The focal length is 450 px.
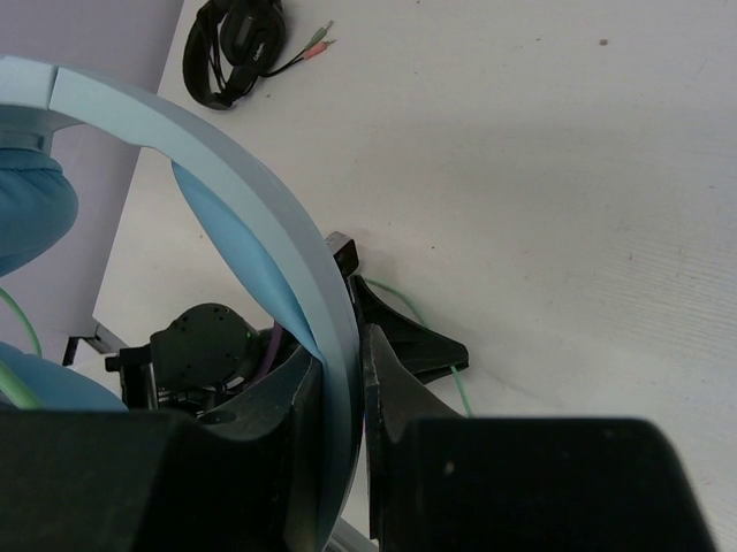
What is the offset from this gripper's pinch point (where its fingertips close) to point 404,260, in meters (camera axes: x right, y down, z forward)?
(0.042, -0.039, 0.295)

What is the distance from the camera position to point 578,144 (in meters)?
0.364

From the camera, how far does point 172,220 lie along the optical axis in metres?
0.697

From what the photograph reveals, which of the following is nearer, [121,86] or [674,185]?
[121,86]

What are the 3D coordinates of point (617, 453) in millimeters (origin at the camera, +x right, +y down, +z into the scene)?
(18, 13, 33)

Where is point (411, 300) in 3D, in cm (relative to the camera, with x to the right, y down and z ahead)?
(4.1, 1.7, 43.3)

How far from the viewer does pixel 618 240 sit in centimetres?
33.7

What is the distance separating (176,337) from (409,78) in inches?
13.69

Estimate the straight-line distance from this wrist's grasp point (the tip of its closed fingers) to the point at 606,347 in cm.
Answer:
26.1

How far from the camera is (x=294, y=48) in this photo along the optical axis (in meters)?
0.586

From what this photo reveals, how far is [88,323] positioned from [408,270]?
0.692m

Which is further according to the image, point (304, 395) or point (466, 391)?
point (466, 391)

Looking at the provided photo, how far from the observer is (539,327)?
0.362 metres

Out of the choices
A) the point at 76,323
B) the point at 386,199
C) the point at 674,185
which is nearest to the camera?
the point at 674,185

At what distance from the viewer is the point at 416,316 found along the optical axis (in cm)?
42.8

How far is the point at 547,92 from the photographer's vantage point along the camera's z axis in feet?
1.263

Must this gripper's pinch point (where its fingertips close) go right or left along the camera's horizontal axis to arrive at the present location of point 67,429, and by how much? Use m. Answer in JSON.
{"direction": "left", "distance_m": 0.016}

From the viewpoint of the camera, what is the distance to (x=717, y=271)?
0.986ft

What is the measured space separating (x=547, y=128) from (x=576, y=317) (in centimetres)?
16.2

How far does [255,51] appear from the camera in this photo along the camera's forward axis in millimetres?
570

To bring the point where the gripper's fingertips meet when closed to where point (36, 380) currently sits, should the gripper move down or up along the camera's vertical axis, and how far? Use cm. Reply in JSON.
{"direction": "down", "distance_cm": 2.4}

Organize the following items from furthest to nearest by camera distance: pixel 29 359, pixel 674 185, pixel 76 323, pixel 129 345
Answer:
pixel 76 323
pixel 129 345
pixel 674 185
pixel 29 359

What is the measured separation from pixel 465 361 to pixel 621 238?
5.94 inches

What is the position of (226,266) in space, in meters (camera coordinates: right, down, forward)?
(-0.191, -0.022, 0.604)

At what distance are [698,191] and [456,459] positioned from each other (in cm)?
36.8

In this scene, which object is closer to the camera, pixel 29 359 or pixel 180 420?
pixel 180 420
